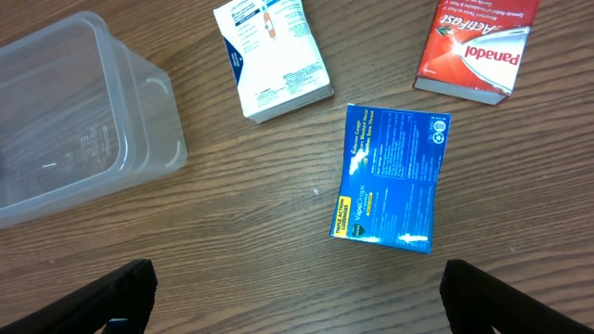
<question>Suppose the image were accidentally flipped left-to-right. On which side of centre would the blue box near (394, 138) then be, right or left?</question>
<answer>left</answer>
<question>Scanning sideways across the image, starting from which edge, right or left, would the container near (91, 135) turn up sooner?</question>
<answer>left</answer>
<question>Suppose the blue box near (394, 138) and a cup placed at the exact middle of the image trade positions. Which way does the blue box near (394, 138) travel, left or right?</question>
<answer>left</answer>
